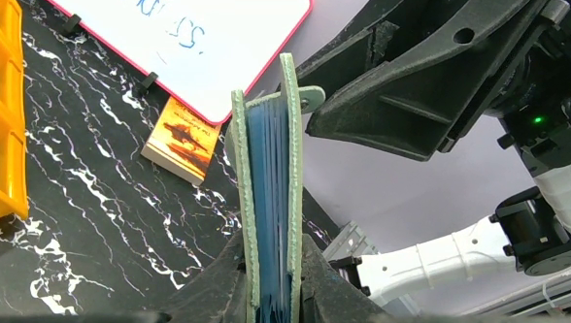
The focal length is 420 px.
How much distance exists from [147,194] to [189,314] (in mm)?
581

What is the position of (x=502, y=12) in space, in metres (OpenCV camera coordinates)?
(0.094, -0.065, 0.186)

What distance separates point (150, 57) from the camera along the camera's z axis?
738 mm

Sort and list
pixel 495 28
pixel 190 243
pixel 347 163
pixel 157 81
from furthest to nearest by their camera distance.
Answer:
1. pixel 347 163
2. pixel 157 81
3. pixel 190 243
4. pixel 495 28

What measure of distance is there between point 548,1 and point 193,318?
20.9cm

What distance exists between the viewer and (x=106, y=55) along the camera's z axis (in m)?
0.740

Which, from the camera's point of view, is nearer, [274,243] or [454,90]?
[274,243]

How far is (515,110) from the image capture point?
0.301 m

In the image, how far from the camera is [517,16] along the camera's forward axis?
192 millimetres

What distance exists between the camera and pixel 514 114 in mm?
308

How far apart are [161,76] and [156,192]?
226 mm

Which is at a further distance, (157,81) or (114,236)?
(157,81)

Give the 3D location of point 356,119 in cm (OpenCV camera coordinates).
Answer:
(3.2, -1.9, 19.2)

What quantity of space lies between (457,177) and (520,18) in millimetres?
611

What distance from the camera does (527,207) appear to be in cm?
51.0

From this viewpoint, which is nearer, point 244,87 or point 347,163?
point 244,87

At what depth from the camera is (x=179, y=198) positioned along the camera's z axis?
655 mm

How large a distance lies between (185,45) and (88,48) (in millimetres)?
164

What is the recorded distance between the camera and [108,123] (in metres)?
0.656

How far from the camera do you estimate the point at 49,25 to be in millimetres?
696

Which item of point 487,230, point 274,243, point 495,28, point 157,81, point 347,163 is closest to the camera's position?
point 274,243

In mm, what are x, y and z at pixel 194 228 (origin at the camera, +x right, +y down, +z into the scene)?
(-140, 103, 639)

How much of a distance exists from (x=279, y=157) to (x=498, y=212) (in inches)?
20.03
